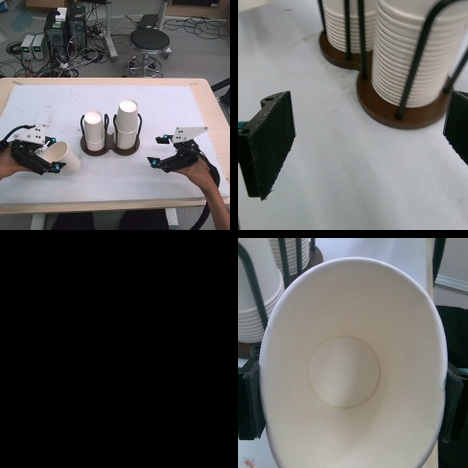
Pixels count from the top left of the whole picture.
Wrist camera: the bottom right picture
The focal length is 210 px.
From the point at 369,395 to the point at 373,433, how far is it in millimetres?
46

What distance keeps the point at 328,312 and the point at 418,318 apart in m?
0.046

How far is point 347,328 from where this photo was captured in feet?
0.452

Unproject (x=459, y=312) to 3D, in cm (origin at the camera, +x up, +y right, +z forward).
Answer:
(7.8, 20.0, 42.7)

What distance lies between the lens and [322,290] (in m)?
0.092

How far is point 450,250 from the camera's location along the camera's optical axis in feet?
4.195

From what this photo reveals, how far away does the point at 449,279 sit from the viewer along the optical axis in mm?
1370

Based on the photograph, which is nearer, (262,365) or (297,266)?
(262,365)

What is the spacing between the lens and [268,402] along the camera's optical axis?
7.9 centimetres

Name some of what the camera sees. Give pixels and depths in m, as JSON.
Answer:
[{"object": "cup", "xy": [345, 377], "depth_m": 0.153}]

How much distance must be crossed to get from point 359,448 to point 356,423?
0.028 metres

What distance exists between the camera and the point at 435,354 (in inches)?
3.61

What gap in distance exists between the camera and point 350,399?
15.4 centimetres

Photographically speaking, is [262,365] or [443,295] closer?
[262,365]

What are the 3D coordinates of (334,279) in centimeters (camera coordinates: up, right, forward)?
(3.2, -0.8, 9.0)

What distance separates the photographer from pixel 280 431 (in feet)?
0.267

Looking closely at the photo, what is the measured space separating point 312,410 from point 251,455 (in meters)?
0.095

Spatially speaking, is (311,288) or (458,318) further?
(458,318)
